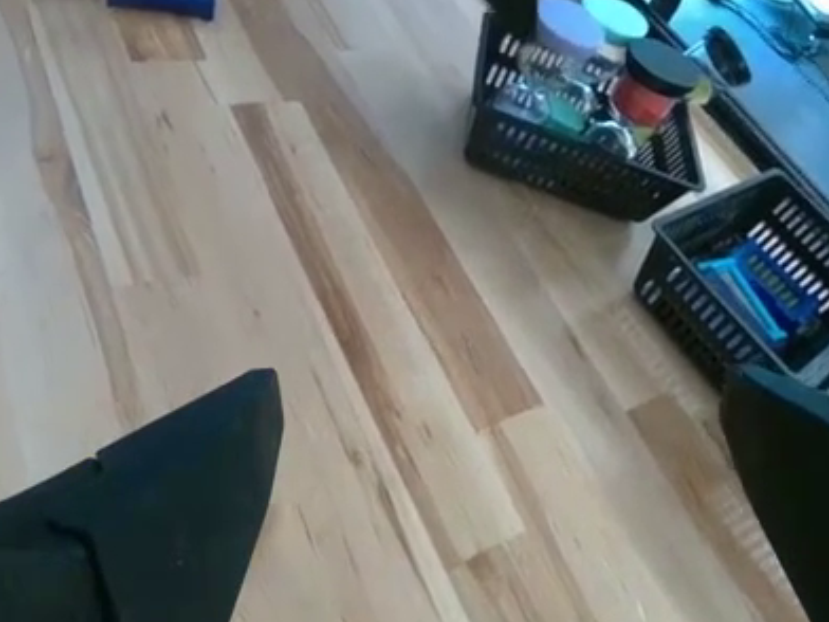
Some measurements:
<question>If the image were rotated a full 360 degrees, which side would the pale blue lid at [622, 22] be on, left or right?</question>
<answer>right</answer>
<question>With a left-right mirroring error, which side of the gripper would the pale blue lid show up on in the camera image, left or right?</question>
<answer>left</answer>
